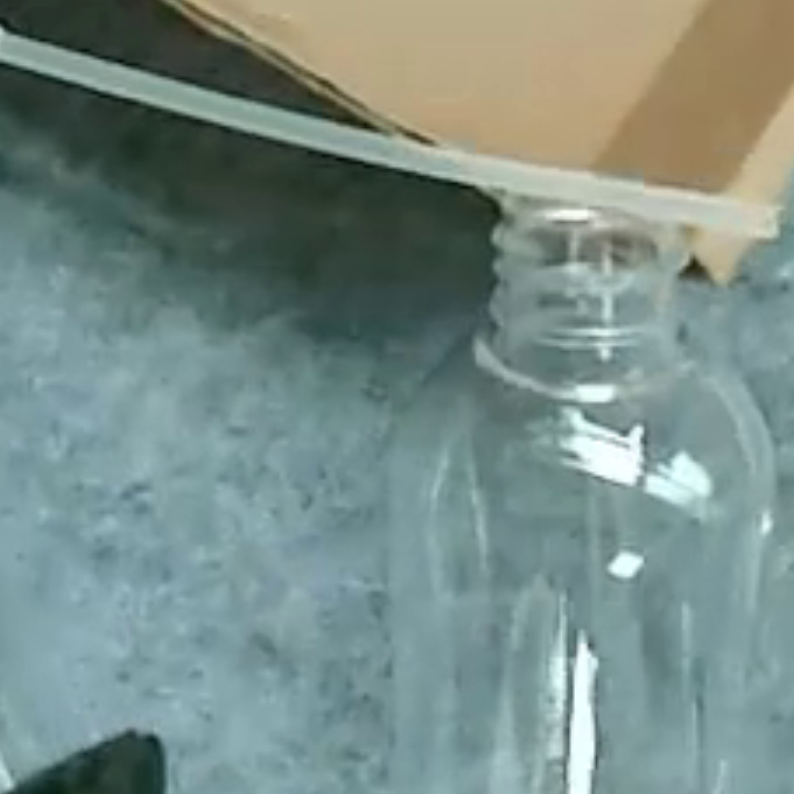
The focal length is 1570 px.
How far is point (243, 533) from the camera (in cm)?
21.3
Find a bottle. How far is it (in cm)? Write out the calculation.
Position in the image: (582, 473)
Edge pixels: (393, 638), (733, 684)
Size in the image = sqrt((733 - 393)^2 + (684 - 638)^2) = 343 px
True size ≈ 4.8 cm
Distance from the camera = focal length * true size / size in the image = 1570 * 4.8 / 343 = 22.0 cm
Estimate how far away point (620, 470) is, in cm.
21.5
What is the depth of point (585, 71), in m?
0.203
